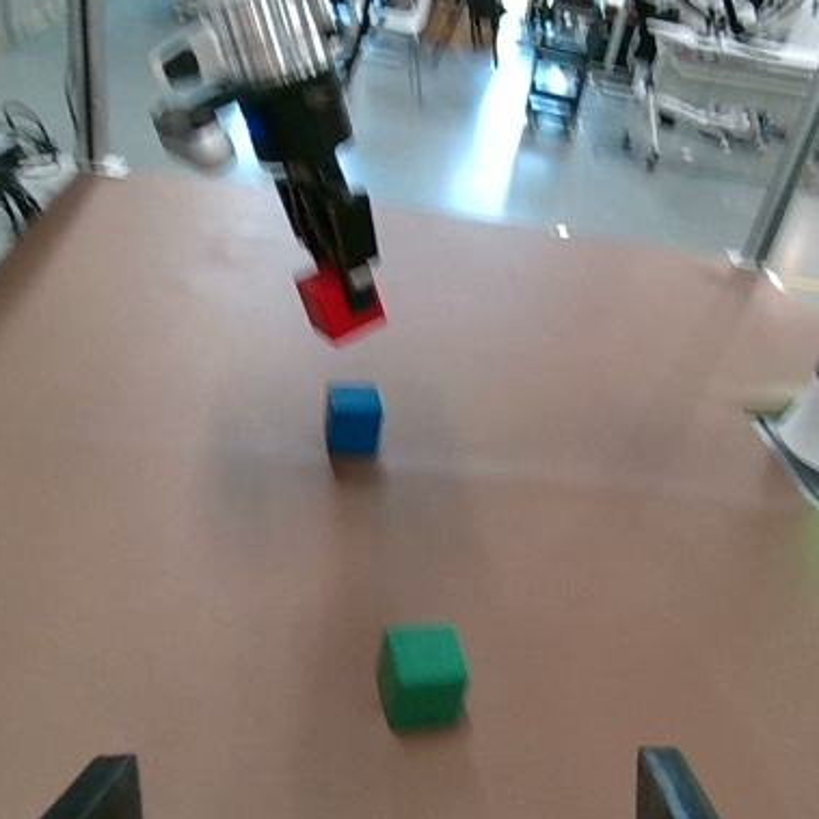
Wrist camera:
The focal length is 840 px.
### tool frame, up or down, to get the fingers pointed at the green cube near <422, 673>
down

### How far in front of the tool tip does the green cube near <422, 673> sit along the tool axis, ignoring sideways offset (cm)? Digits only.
38.0

